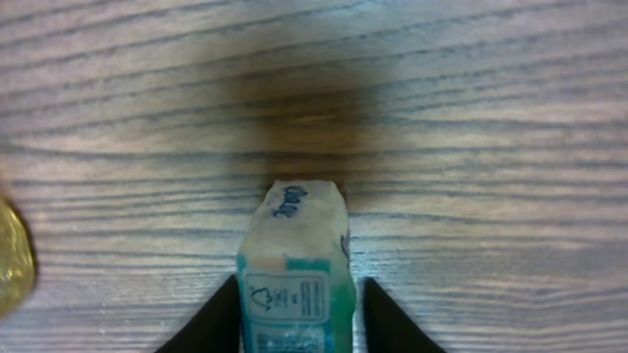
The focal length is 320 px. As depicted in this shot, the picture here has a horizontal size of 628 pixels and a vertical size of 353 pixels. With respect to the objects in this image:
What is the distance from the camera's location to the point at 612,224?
11.6 cm

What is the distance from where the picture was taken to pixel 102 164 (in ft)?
0.38

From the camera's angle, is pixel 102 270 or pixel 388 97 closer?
pixel 388 97

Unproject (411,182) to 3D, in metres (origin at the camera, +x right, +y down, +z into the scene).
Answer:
(0.036, 0.003, 0.114)

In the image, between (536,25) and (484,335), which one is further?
(484,335)

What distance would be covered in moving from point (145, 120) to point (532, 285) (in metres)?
0.16

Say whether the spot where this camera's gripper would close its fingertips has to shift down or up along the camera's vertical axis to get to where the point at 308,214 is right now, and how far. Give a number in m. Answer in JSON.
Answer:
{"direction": "up", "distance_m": 0.025}

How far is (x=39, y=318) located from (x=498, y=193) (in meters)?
0.20

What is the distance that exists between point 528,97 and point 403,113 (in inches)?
1.62

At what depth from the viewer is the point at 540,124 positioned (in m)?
0.11

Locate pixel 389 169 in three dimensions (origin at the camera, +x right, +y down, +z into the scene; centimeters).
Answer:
(2.8, -0.2, 11.3)

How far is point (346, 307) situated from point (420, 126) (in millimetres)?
65

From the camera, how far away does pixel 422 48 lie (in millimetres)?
101

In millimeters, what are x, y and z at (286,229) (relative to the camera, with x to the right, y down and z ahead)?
(-6, 13, 77)

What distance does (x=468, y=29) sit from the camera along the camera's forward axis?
0.10 meters

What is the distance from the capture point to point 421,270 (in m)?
0.12

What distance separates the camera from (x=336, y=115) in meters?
0.11

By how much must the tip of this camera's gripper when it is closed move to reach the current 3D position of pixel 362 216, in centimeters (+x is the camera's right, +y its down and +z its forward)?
(1.9, -2.0, 2.4)

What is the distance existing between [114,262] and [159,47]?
8.7cm

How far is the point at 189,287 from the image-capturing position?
131mm

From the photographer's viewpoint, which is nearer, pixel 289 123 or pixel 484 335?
pixel 289 123

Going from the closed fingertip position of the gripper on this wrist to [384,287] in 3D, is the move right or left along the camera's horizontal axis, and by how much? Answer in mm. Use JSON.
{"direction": "right", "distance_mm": 30}

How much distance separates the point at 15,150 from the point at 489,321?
196 mm

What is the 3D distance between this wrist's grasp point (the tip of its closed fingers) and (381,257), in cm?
4.0

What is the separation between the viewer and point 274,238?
7.5 centimetres
